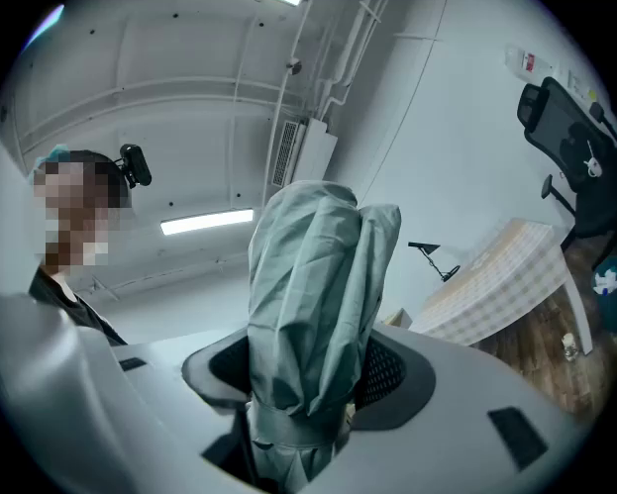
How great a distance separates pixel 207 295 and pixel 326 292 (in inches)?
118.32

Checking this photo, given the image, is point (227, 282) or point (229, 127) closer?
point (229, 127)

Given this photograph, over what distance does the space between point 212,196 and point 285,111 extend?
1261mm

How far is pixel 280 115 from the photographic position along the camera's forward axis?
121.2 centimetres

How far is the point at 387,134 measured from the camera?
3.937 feet

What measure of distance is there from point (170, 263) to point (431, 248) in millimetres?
3309

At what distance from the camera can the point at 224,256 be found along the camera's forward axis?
7.941ft

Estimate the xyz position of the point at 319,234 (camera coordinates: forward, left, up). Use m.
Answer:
(0.085, -0.006, 0.007)

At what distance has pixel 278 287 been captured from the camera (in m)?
0.084

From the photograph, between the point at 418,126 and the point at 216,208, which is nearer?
the point at 418,126

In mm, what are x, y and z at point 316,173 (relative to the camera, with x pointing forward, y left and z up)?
(1695, -98, 887)

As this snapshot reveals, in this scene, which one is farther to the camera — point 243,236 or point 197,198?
point 243,236

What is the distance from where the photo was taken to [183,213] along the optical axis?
4.777ft

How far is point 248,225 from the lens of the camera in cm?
229.1

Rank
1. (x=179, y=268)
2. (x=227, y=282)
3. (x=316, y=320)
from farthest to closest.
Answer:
(x=227, y=282), (x=179, y=268), (x=316, y=320)

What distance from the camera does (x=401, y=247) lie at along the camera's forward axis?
60.29 inches

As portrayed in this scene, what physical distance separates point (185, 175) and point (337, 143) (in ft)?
6.037

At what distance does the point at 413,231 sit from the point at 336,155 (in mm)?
1334

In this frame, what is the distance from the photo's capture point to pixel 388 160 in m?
1.314

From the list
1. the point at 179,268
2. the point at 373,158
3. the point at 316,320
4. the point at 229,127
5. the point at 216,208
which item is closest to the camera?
the point at 316,320

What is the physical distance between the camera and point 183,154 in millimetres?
1073

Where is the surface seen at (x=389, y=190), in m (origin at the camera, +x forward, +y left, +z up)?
(1.431, -0.870, 0.603)

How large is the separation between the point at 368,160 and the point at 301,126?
2.681 ft
